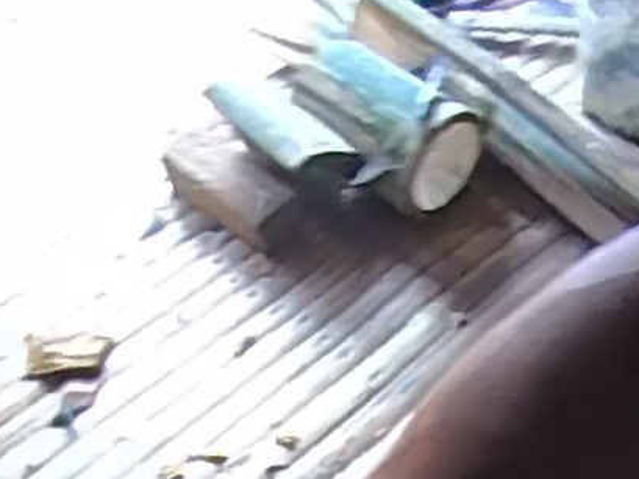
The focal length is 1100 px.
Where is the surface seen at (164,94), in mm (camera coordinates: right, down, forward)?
(-156, -146, 1165)

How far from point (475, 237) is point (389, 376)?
0.16 metres

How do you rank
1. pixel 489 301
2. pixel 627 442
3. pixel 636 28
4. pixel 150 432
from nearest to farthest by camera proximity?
1. pixel 627 442
2. pixel 150 432
3. pixel 489 301
4. pixel 636 28

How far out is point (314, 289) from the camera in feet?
2.66

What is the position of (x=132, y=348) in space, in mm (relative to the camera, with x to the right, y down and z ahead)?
(-127, 76, 765)

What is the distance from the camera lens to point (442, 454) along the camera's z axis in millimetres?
357

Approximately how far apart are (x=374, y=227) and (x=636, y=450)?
1.634ft

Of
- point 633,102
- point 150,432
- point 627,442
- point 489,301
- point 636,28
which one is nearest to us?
point 627,442

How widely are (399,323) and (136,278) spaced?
0.20 metres

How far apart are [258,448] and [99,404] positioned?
11.2cm

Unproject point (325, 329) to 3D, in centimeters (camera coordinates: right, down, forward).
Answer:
(0.5, 6.4, 78.1)

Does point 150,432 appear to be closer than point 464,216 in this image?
Yes

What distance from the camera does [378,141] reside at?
0.81m

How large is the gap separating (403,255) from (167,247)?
0.18 meters

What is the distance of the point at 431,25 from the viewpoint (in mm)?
920

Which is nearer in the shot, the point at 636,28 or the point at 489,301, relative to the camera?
the point at 489,301

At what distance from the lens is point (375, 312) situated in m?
0.79

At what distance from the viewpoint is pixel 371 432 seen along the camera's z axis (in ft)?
2.29

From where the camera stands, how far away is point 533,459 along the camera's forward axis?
0.35m

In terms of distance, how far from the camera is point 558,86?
1012mm

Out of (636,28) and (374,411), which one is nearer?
(374,411)

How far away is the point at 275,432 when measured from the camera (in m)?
0.70

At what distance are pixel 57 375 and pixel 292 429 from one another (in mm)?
164
